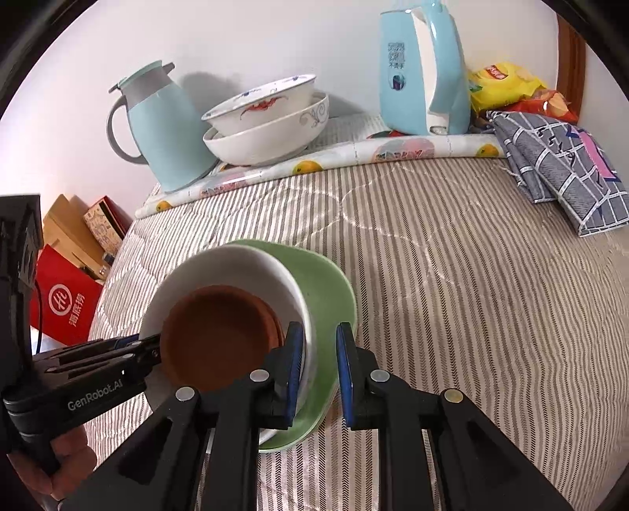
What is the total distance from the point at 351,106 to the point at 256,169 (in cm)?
24.2

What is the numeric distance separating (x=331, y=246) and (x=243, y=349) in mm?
131

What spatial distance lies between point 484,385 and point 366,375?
0.388ft

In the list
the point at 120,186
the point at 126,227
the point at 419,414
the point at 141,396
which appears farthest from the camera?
the point at 126,227

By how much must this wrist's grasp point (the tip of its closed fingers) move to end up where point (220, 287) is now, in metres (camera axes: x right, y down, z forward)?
(-0.060, -0.025, 0.007)

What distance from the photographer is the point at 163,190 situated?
0.371m

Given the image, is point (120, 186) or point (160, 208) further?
point (120, 186)

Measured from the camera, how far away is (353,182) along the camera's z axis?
0.270 metres

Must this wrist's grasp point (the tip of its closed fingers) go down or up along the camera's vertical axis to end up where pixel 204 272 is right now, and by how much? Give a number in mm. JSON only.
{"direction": "up", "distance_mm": 34}

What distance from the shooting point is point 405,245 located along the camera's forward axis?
0.209 m

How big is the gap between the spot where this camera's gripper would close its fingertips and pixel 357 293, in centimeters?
7.3

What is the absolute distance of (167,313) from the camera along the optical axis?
13.5 cm

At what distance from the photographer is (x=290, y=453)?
0.133m

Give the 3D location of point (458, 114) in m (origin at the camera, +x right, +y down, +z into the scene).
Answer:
(0.192, -0.210, 0.244)

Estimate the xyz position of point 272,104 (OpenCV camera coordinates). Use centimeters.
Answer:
(-5.7, -19.5, 23.8)

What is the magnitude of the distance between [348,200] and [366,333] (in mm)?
147

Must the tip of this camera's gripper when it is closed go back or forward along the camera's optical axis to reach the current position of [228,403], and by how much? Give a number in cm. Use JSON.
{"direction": "back", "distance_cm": 6.6}

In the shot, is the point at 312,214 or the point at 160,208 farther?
the point at 160,208

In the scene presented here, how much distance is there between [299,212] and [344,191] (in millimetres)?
57

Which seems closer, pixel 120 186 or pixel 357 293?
pixel 357 293

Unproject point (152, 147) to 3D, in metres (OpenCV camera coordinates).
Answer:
(-0.274, -0.196, 0.290)

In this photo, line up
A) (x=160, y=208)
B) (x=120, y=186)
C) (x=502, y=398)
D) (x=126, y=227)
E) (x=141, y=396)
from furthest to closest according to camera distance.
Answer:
(x=126, y=227) → (x=120, y=186) → (x=160, y=208) → (x=141, y=396) → (x=502, y=398)

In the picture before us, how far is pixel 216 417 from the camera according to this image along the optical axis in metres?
0.062

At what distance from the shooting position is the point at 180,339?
0.121m

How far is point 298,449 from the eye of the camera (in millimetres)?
134

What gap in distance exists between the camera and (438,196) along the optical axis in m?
0.232

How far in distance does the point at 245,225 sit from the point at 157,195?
276 millimetres
